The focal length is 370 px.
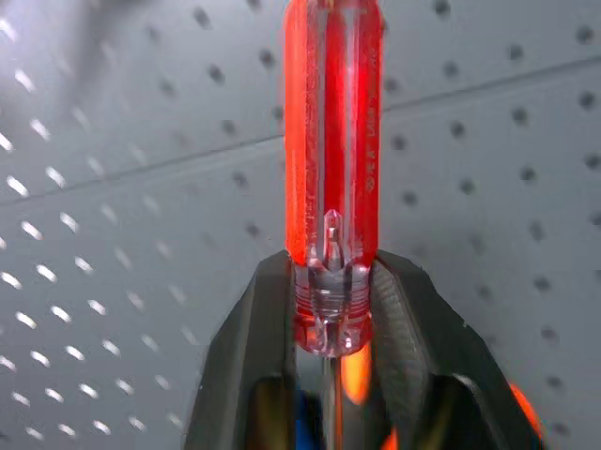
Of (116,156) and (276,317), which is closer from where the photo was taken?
(276,317)

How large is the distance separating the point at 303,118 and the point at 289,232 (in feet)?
0.093

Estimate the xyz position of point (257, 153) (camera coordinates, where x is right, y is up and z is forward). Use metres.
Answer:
(-0.021, 0.037, 0.183)

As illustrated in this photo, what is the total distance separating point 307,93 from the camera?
0.274 ft

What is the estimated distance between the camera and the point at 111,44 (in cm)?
18.4

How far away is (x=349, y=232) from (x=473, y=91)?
117 millimetres

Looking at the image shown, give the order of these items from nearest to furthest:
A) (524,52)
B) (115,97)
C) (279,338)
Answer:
1. (279,338)
2. (524,52)
3. (115,97)

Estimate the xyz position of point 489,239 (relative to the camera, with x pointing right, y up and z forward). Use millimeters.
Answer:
(90, -6, 175)

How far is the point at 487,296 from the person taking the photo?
0.182m

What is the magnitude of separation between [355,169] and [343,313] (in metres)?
0.036

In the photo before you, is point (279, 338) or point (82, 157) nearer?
point (279, 338)

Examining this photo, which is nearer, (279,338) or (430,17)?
(279,338)

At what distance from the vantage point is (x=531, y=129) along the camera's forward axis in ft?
0.535

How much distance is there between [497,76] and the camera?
6.31 inches

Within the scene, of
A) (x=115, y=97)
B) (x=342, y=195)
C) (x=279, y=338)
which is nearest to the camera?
(x=279, y=338)

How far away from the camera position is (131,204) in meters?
0.199

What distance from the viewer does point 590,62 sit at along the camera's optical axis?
0.154 meters

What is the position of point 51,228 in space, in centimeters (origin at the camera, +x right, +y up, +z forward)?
(-14.2, -0.1, 20.8)

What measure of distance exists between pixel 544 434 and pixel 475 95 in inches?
7.25

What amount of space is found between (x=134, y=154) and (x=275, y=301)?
0.154 meters

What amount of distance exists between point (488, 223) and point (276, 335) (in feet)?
0.472

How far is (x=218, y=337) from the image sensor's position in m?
0.071

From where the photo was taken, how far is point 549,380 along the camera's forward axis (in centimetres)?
18.9
